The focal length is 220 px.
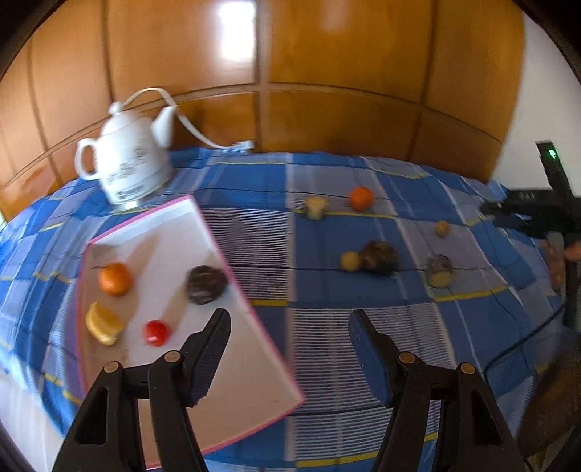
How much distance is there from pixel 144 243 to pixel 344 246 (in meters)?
0.27

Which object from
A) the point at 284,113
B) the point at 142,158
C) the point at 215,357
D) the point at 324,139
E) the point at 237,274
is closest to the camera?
the point at 215,357

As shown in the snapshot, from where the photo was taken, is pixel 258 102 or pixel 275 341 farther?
pixel 258 102

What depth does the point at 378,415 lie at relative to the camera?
0.460 ft

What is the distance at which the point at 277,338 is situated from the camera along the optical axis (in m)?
0.19

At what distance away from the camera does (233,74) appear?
0.34 meters

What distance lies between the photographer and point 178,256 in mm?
249

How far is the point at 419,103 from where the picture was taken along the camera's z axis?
377 millimetres

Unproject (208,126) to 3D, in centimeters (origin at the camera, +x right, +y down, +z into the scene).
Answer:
(-18.3, -29.0, 42.7)

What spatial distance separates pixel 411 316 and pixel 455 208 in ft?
0.96

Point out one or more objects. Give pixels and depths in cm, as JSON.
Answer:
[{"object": "kettle", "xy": [127, 163], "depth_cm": 27.6}, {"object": "pink-rimmed tray", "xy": [192, 245], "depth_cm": 26.1}, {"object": "tabletop", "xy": [276, 181], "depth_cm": 37.6}, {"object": "cloth", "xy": [327, 349], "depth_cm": 18.7}]

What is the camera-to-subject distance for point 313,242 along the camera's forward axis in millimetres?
282

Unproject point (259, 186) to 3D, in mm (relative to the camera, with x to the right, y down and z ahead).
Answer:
(-50, -113, 363)

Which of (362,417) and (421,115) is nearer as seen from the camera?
(362,417)

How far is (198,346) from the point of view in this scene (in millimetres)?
78

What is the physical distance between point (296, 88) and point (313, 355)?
480 millimetres

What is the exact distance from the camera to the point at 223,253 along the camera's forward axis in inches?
10.20

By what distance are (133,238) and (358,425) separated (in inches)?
13.99
